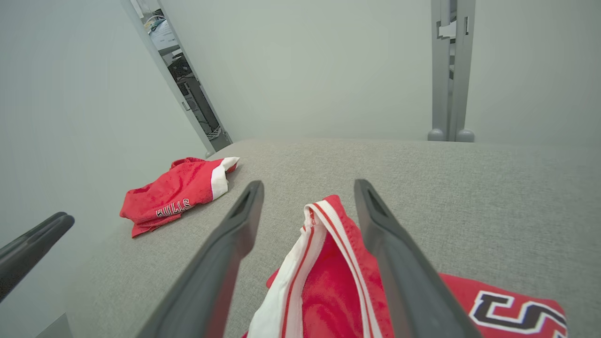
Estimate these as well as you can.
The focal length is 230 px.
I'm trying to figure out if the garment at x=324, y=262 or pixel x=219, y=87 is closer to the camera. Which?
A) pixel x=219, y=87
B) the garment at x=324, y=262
B
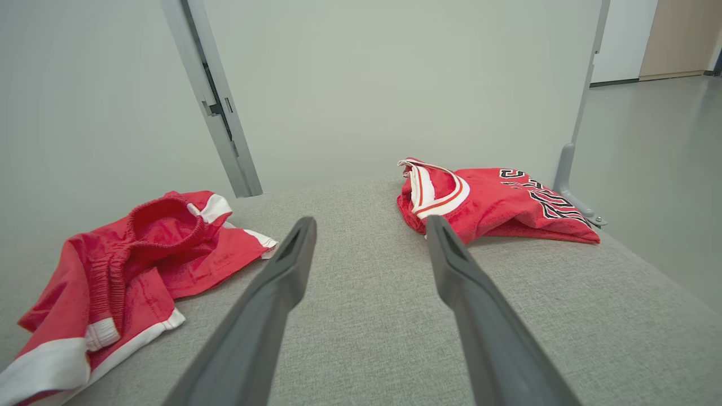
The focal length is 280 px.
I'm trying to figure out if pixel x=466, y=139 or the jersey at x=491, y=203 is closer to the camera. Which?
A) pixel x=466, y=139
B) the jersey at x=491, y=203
B
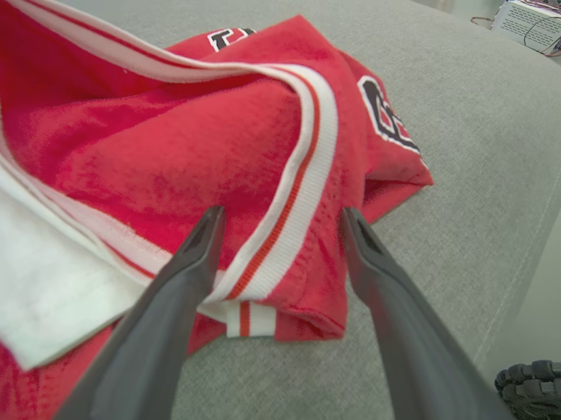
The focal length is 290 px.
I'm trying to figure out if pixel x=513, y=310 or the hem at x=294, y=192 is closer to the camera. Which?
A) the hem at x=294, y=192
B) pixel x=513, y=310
A
